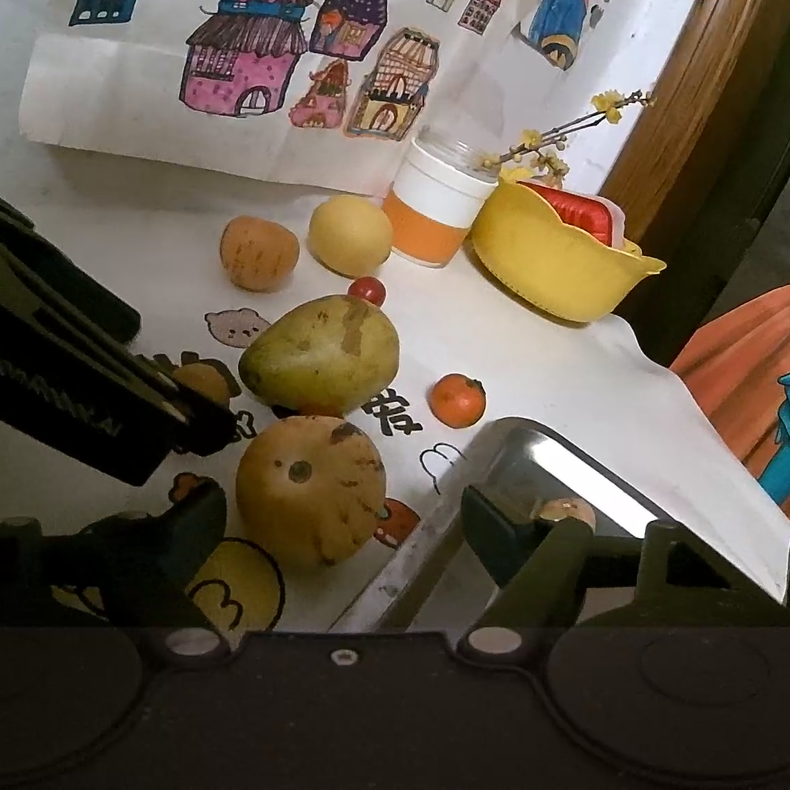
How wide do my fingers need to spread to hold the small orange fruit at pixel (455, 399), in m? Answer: About 0.031 metres, judging by the image.
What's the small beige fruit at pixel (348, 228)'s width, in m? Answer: Probably around 0.059 metres.
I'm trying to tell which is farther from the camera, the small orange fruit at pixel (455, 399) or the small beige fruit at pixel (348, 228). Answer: I think the small beige fruit.
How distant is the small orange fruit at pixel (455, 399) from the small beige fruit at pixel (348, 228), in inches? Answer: Around 5.6 inches.
